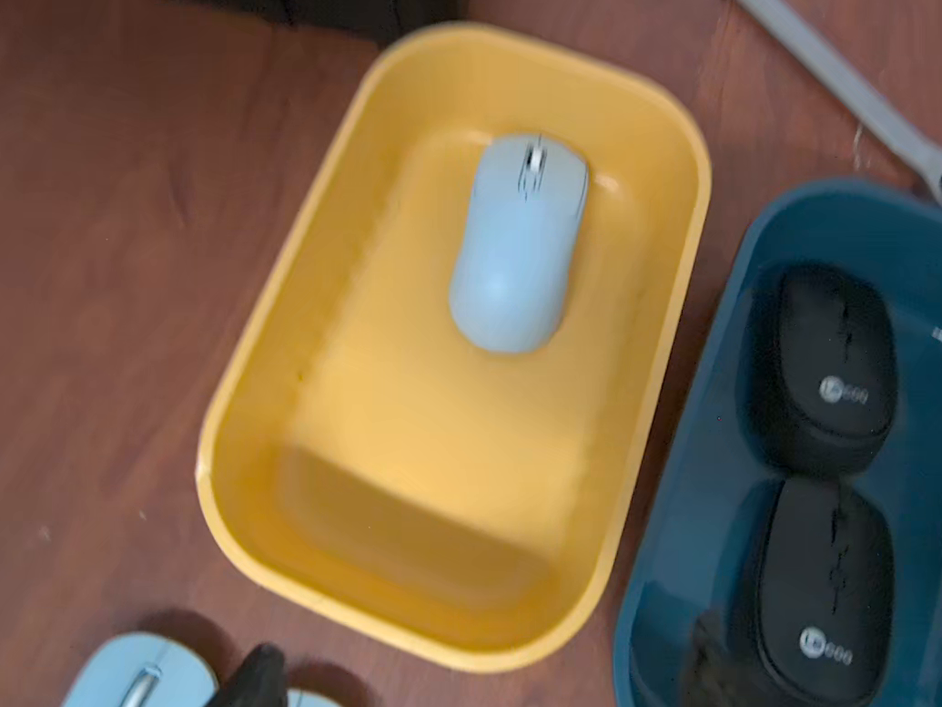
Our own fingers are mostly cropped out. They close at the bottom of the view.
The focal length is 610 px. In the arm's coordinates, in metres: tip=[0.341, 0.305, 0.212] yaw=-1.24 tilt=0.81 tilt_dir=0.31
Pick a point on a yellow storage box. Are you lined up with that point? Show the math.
Yellow storage box: pixel (418, 473)
Where the gripper would land if it went straight down: (492, 610)
Offset right in the image ≈ -0.036 m
Offset up in the image ≈ 0.056 m
Image right, in the arm's axes = (cos(yaw), sin(yaw)) = (cos(-1.24), sin(-1.24)) = (0.325, -0.946)
Image up, in the arm's axes = (-sin(yaw), cos(yaw)) = (0.946, 0.325)
Move = offset right * image right + offset up * image up = -0.036 * (0.325, -0.946) + 0.056 * (0.946, 0.325) = (0.041, 0.052) m
New position = tip + move = (0.341, 0.305) + (0.041, 0.052) = (0.382, 0.357) m
Distance to move = sqrt(0.041^2 + 0.052^2) = 0.066 m
Lined up (within 0.02 m)? 0.066 >= 0.02, so no
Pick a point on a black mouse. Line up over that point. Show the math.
Black mouse: pixel (824, 382)
Where the gripper would land if it went straight down: (492, 610)
Offset right in the image ≈ 0.149 m
Offset up in the image ≈ 0.091 m
Image right, in the arm's axes = (cos(yaw), sin(yaw)) = (cos(-1.24), sin(-1.24)) = (0.325, -0.946)
Image up, in the arm's axes = (-sin(yaw), cos(yaw)) = (0.946, 0.325)
Move = offset right * image right + offset up * image up = 0.149 * (0.325, -0.946) + 0.091 * (0.946, 0.325) = (0.135, -0.111) m
New position = tip + move = (0.341, 0.305) + (0.135, -0.111) = (0.476, 0.194) m
Distance to move = sqrt(0.135^2 + (-0.111)^2) = 0.175 m
Already lined up (within 0.02 m)? 0.175 >= 0.02, so no
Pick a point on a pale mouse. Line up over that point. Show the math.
Pale mouse: pixel (532, 177)
Where the gripper would land if it went straight down: (492, 610)
Offset right in the image ≈ 0.017 m
Offset up in the image ≈ 0.186 m
Image right, in the arm's axes = (cos(yaw), sin(yaw)) = (cos(-1.24), sin(-1.24)) = (0.325, -0.946)
Image up, in the arm's axes = (-sin(yaw), cos(yaw)) = (0.946, 0.325)
Move = offset right * image right + offset up * image up = 0.017 * (0.325, -0.946) + 0.186 * (0.946, 0.325) = (0.181, 0.044) m
New position = tip + move = (0.341, 0.305) + (0.181, 0.044) = (0.522, 0.349) m
Distance to move = sqrt(0.181^2 + 0.044^2) = 0.186 m
Already lined up (within 0.02 m)? 0.186 >= 0.02, so no
